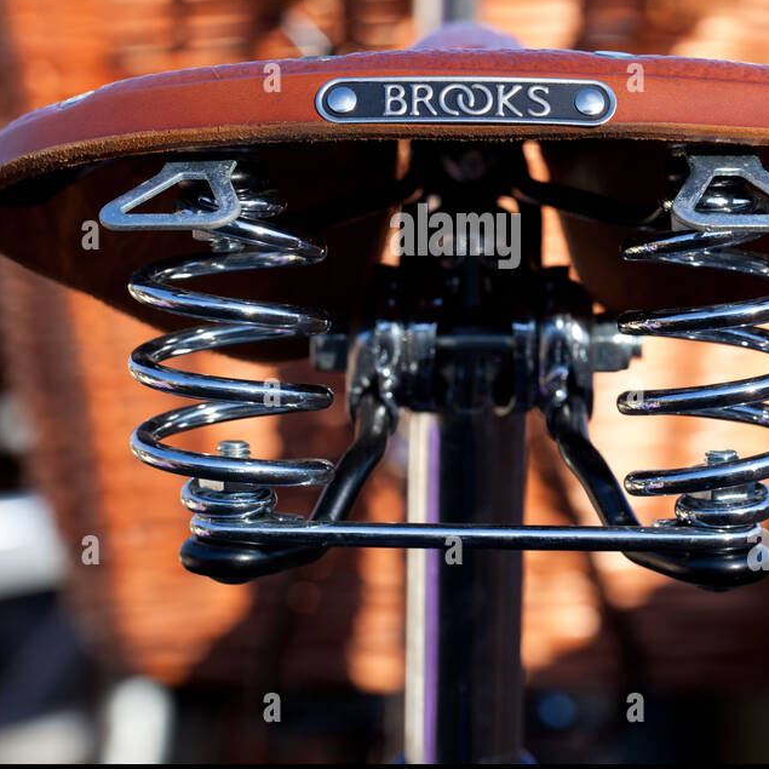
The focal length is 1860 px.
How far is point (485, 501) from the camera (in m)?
0.449
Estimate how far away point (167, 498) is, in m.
0.705
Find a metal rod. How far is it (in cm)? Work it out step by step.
Position in the image: (462, 531)
Edge pixels: (198, 531), (727, 540)
Apparent size = sqrt((727 - 198)^2 + (540 - 531)^2) = 529 px
Actual size ≈ 11.0 cm
Depth = focal length * actual size / apparent size = 1860 * 11.0 / 529 = 38.7 cm
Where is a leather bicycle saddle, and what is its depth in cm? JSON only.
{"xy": [462, 96], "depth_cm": 35.2}
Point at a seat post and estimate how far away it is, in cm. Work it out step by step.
Position in the image: (464, 590)
Edge pixels: (460, 761), (466, 411)
Apparent size = sqrt((466 - 460)^2 + (761 - 411)^2) = 350 px
Actual size ≈ 8.7 cm
Depth = focal length * actual size / apparent size = 1860 * 8.7 / 350 = 46.2 cm
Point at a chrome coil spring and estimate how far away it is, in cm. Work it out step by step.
Position in the image: (728, 401)
Edge pixels: (724, 181), (734, 550)
Apparent size = sqrt((734 - 724)^2 + (550 - 181)^2) = 369 px
Actual size ≈ 7.9 cm
Depth = focal length * actual size / apparent size = 1860 * 7.9 / 369 = 39.8 cm
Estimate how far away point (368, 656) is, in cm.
72.2
